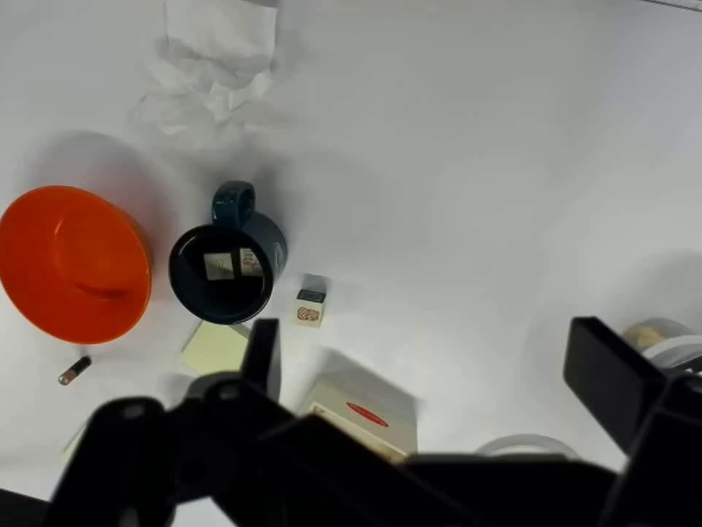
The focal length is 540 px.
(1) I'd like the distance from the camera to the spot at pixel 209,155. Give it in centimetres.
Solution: 56.8
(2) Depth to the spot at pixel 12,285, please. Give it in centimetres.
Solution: 57.5
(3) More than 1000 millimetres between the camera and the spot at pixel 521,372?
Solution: no
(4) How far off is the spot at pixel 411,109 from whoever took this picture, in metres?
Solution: 0.534
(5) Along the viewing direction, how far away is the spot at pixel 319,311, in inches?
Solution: 23.0
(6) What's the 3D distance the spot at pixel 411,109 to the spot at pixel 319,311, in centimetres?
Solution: 23.0
